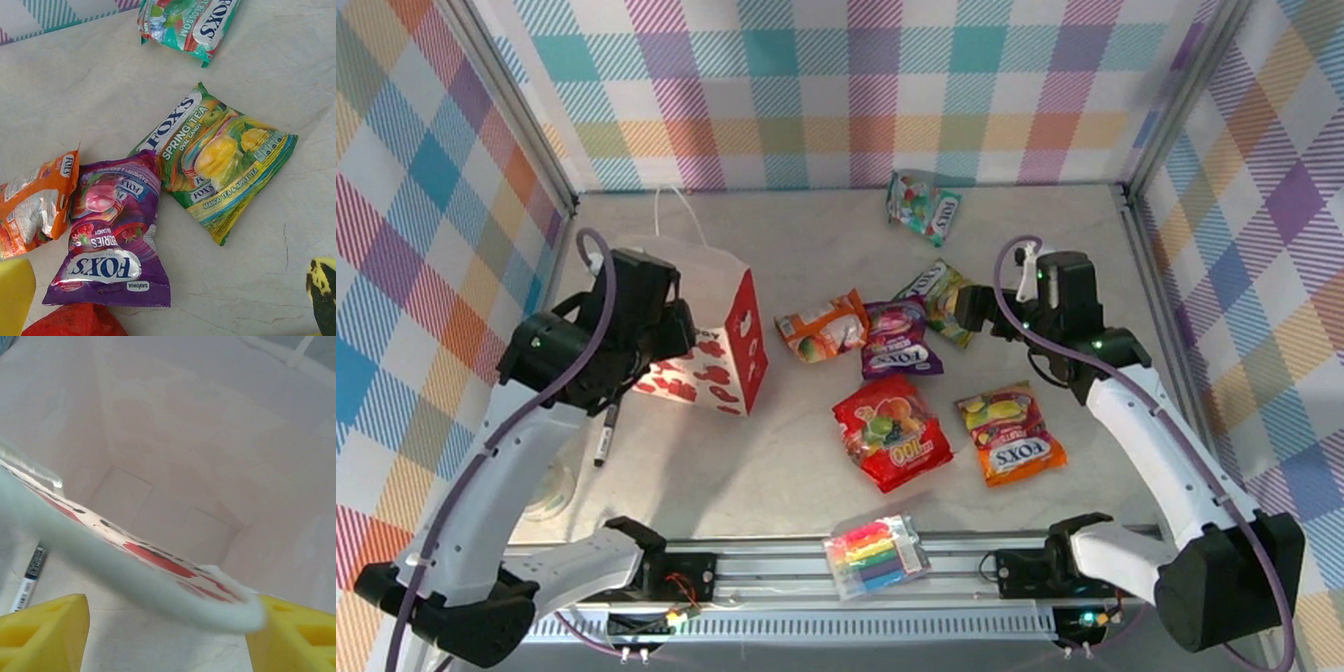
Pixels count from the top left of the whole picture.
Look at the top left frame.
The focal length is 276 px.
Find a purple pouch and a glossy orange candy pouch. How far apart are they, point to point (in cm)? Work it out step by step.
Purple pouch: at (109, 231), depth ~ 28.3 cm
Glossy orange candy pouch: at (32, 206), depth ~ 30.9 cm
Gap in the image plane ~ 9.5 cm
Depth gap = 30.9 - 28.3 = 2.6 cm
Straight-line distance = sqrt(gap in the image plane**2 + depth gap**2) = sqrt(9.5**2 + 2.6**2) = 9.8 cm
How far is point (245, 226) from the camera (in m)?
0.282
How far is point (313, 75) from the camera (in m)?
0.318
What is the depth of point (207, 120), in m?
0.295
